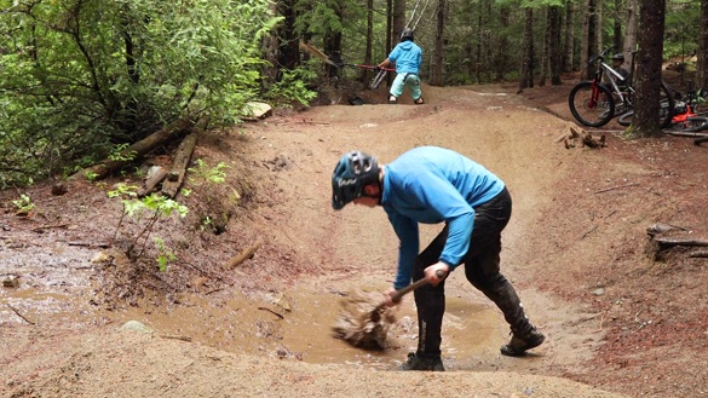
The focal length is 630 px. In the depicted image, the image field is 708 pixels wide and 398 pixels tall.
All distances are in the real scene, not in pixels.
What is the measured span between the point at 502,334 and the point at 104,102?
18.3ft

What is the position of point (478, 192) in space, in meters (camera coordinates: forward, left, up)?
(4.55, -0.90, 0.04)

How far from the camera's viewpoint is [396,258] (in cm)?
852

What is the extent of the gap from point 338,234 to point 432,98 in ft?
39.2

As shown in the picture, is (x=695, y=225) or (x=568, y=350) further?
(x=695, y=225)

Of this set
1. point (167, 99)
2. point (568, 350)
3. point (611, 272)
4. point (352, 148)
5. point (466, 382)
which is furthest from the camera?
point (352, 148)

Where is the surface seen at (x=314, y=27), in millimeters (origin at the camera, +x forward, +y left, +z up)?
(17277, 1101, 4732)

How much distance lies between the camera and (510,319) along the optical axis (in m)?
5.06

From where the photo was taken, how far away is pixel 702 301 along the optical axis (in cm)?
529

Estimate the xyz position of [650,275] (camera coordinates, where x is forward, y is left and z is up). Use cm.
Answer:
(621, -292, -75)

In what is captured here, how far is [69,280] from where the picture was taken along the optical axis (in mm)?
5093

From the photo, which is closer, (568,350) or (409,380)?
(409,380)

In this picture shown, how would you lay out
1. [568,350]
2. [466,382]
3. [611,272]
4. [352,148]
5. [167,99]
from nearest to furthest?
[466,382] < [568,350] < [611,272] < [167,99] < [352,148]

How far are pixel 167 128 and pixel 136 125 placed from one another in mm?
455

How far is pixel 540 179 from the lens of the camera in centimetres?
1000

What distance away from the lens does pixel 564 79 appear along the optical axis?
2848 cm

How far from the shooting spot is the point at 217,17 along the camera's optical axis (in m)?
7.92

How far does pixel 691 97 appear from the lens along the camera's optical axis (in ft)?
43.1

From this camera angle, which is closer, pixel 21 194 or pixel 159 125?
pixel 21 194

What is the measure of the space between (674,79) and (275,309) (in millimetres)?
23124

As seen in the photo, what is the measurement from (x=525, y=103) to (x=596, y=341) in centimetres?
1490

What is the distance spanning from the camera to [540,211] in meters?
9.18

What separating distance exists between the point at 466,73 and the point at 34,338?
3508 centimetres
